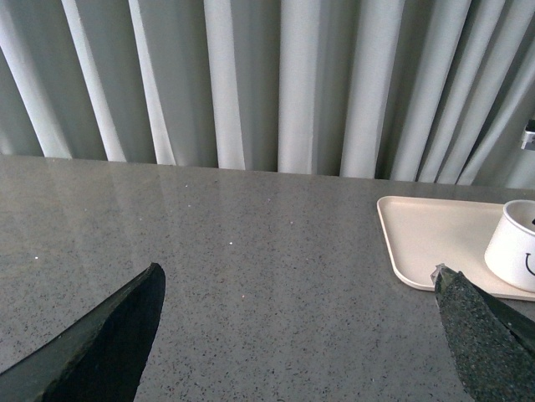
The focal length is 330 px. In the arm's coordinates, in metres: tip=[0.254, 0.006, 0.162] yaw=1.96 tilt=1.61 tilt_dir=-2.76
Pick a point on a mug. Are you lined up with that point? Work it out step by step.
Mug: at (514, 246)
Where the gripper would land if lowered straight down: below the image
Offset right in the image ≈ 0.291 m
Offset up in the image ≈ 0.243 m
Image right, in the arm's axes = (cos(yaw), sin(yaw)) = (cos(1.96), sin(1.96)) = (-0.379, 0.925)
Image up, in the arm's axes = (-sin(yaw), cos(yaw)) = (-0.925, -0.379)
Move = offset right × image right + offset up × image up = 0.291 × (-0.379, 0.925) + 0.243 × (-0.925, -0.379) = (-0.335, 0.177) m
Target = tip + move = (0.254, 0.006) + (-0.335, 0.177) = (-0.081, 0.183) m
Length of the move = √((-0.335)² + 0.177²) = 0.379 m
Lined up (within 0.02 m)? 0.379 ≥ 0.02, so no
